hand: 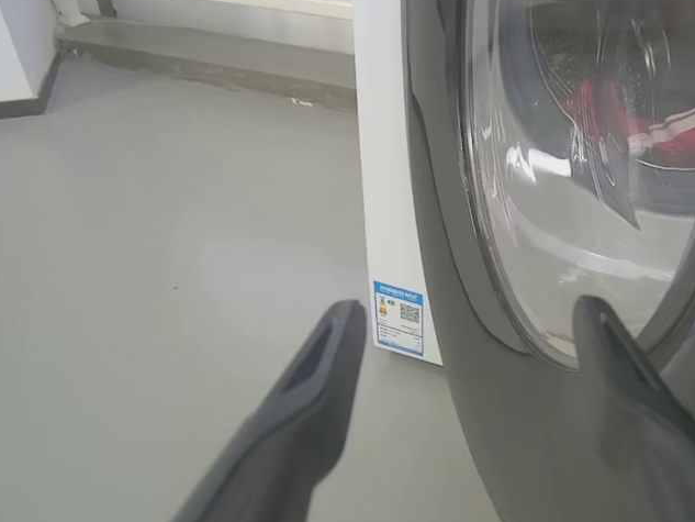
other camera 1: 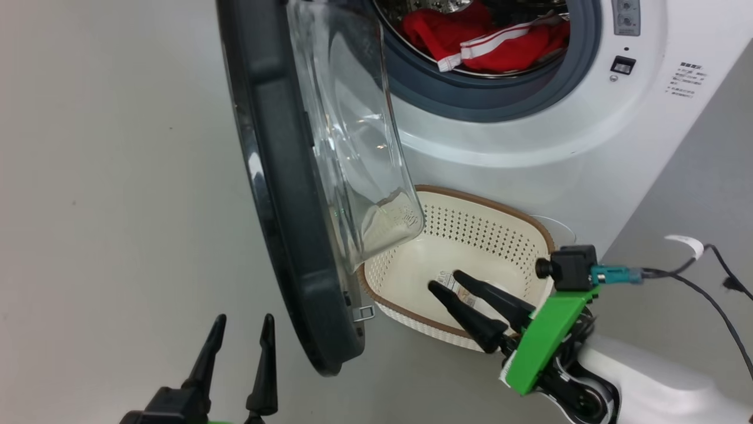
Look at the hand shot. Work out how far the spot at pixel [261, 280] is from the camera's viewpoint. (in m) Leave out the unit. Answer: 0.839
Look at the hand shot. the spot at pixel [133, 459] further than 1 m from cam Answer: no
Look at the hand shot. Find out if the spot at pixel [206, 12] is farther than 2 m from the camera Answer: no
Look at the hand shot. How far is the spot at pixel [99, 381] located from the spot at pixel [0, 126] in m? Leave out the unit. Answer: 0.801
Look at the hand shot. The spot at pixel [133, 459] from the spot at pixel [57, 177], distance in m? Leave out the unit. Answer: 0.648
